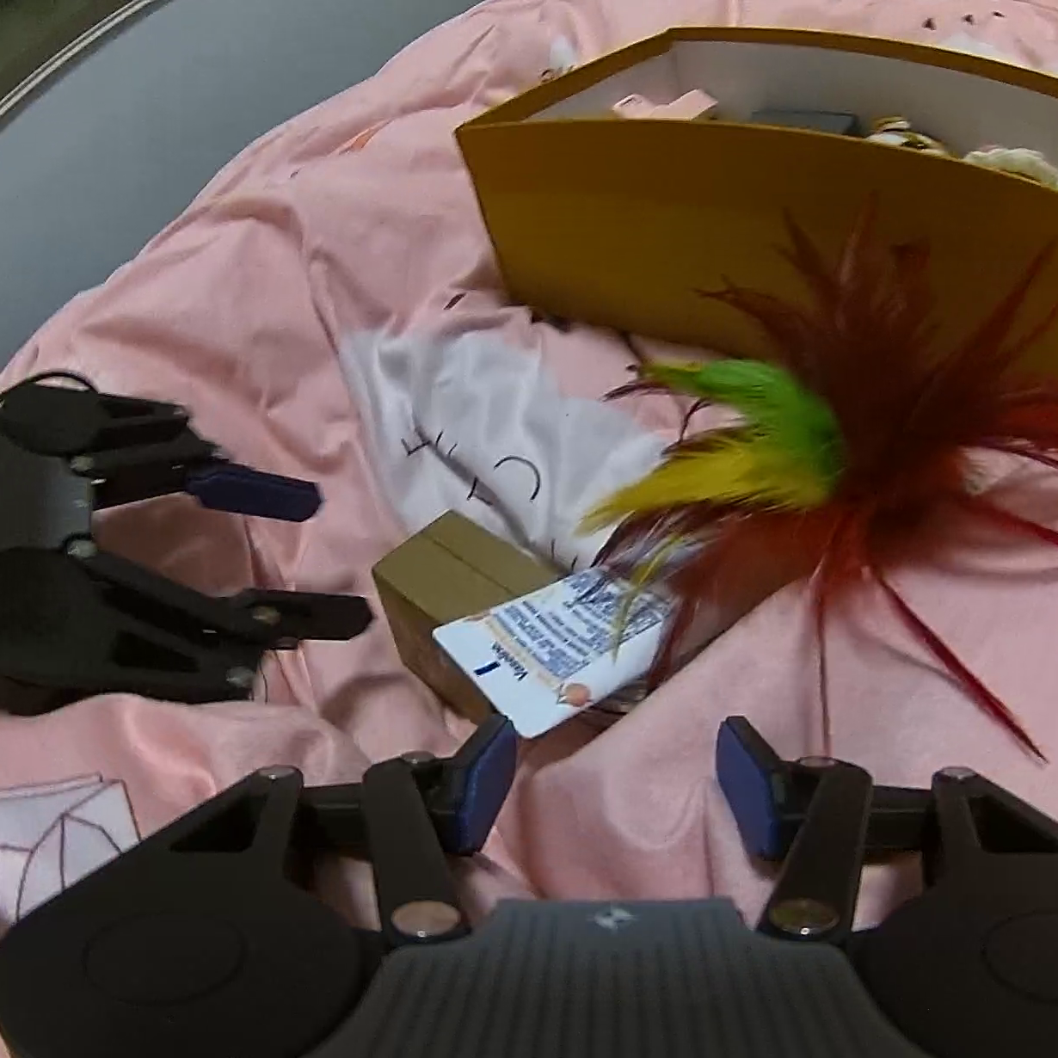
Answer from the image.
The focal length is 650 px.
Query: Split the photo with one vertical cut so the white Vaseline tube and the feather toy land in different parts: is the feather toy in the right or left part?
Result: Right
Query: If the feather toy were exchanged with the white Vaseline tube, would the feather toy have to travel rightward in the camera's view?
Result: No
